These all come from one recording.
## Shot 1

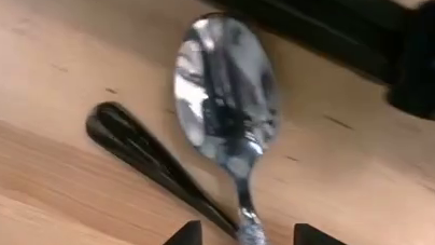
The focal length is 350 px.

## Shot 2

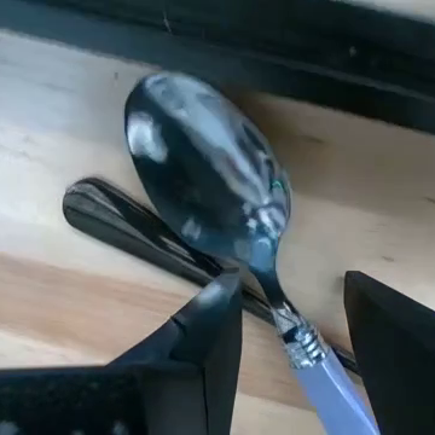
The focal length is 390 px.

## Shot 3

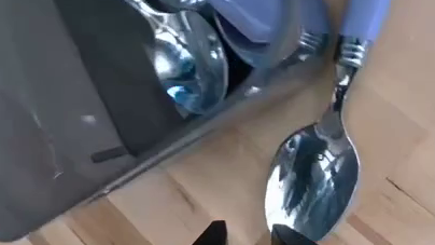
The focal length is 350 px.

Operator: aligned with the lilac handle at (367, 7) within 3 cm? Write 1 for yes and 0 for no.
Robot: 0
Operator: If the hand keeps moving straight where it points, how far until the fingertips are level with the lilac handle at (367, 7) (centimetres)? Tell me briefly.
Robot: Roughly 3.0 cm.
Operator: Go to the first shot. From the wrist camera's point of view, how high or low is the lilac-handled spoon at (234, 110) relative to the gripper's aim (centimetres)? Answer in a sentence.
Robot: Jog 3.4 cm up.
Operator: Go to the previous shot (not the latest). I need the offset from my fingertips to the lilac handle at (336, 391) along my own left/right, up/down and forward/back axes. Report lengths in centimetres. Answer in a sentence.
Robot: Shift 1.0 cm to the right, 3.3 cm down and 0.6 cm back.
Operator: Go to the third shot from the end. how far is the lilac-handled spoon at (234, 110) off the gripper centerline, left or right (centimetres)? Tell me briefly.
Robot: 0.7 cm to the left, approximately.
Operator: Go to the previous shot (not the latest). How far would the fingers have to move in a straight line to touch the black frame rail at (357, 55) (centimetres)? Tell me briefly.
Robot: Around 6.0 cm, I'd say.
